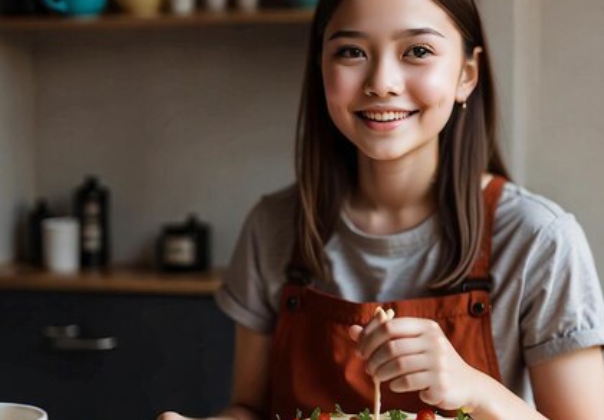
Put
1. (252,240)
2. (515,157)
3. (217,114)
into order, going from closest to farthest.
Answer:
(252,240), (515,157), (217,114)

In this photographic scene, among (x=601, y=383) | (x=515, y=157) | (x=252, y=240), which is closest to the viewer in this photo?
(x=601, y=383)

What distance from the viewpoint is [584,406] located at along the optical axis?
4.94 ft

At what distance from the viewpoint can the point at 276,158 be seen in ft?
10.3

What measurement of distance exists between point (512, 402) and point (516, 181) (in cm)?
133

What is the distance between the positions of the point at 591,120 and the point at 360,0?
48.1 inches

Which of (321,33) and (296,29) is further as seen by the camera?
(296,29)

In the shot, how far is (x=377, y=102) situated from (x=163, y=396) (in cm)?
159

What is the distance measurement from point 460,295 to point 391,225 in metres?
0.21

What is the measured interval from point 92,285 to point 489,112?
1.48m

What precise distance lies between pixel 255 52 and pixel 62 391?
1012 millimetres

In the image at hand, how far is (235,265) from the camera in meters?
1.85

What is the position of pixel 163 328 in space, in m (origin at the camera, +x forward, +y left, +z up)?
(2.93, 0.34, -0.29)

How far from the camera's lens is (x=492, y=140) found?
1.77 meters

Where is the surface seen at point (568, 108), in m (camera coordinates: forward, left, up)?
(2.69, -0.61, 0.23)

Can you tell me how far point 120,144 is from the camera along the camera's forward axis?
10.8ft

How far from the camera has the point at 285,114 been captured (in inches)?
123

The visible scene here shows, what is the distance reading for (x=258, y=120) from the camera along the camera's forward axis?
315 cm

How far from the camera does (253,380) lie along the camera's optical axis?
5.77 ft

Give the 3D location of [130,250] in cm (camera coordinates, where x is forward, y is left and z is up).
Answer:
(330, 48, -11)

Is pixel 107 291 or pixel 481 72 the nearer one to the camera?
pixel 481 72

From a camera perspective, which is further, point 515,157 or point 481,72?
point 515,157

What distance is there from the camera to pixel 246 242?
1.84m
